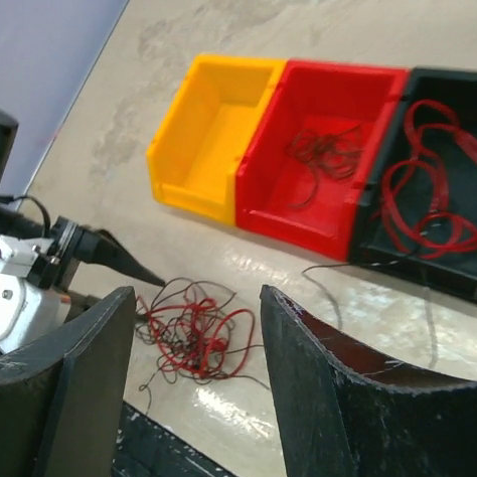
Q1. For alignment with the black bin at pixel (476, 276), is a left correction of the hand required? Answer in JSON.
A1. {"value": false}

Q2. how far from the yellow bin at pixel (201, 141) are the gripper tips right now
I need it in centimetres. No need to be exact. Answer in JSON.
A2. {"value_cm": 40}

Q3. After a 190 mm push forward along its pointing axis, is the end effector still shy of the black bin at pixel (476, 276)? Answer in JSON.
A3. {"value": false}

